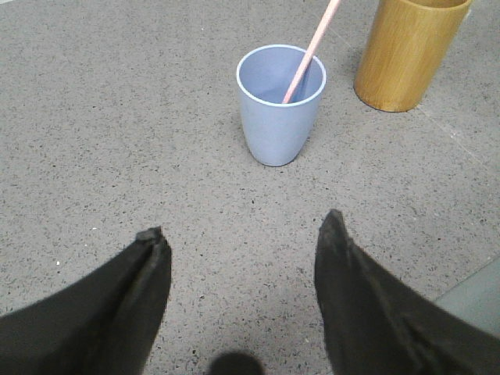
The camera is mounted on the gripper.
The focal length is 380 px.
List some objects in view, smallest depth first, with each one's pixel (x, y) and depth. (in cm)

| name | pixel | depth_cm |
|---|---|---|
| pink straw | [311, 51] | 33.9 |
| light blue cup | [275, 132] | 34.3 |
| brown cup | [408, 40] | 37.3 |

